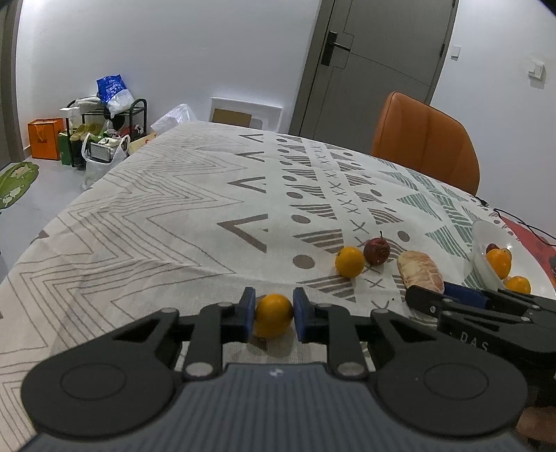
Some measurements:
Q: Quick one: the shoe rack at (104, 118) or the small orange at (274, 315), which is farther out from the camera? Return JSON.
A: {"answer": "shoe rack"}
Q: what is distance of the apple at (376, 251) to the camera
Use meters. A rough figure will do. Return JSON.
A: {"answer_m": 0.22}
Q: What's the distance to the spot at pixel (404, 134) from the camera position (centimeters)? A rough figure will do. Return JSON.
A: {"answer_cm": 67}
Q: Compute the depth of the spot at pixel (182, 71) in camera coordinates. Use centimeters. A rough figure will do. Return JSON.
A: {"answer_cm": 137}
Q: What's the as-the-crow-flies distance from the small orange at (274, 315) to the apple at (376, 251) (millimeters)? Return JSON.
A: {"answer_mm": 134}
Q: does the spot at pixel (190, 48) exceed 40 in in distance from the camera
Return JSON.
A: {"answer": true}
